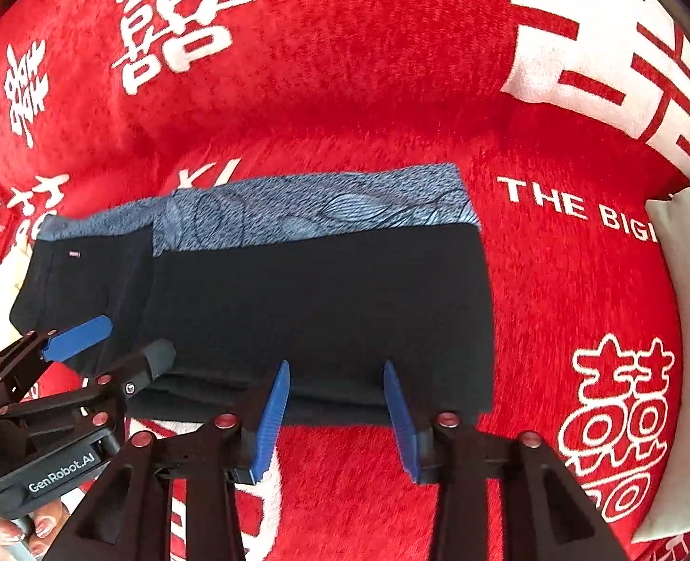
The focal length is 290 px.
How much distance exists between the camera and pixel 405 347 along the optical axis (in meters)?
0.139

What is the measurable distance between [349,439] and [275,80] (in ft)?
0.863

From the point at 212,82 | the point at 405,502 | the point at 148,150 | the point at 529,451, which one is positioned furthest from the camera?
the point at 148,150

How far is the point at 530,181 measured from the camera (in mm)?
202

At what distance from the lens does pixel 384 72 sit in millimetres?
171

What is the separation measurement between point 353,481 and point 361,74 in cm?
27.5

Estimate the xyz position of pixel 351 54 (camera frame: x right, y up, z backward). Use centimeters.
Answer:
(0.6, 15.9, -15.9)

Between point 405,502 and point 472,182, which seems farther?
point 472,182

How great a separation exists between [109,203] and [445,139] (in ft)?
1.350

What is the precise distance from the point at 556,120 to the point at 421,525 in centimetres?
31.4

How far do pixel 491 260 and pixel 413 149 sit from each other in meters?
0.113

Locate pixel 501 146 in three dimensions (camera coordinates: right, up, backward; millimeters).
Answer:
(137, 117, -209)

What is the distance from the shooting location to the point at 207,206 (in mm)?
189

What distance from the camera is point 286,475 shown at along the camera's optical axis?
15.2 centimetres

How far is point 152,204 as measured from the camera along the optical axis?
24.8 centimetres

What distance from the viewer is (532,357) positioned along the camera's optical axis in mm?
157

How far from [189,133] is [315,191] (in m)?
0.184

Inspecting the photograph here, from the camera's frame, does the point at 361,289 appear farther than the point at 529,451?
Yes

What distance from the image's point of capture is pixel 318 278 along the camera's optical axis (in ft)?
0.548

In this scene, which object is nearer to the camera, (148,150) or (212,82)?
(212,82)

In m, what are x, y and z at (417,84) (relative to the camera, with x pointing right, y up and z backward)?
(0.055, 0.145, -0.176)

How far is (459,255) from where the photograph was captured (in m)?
0.157

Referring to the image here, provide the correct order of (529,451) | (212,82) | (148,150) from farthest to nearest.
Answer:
(148,150), (212,82), (529,451)
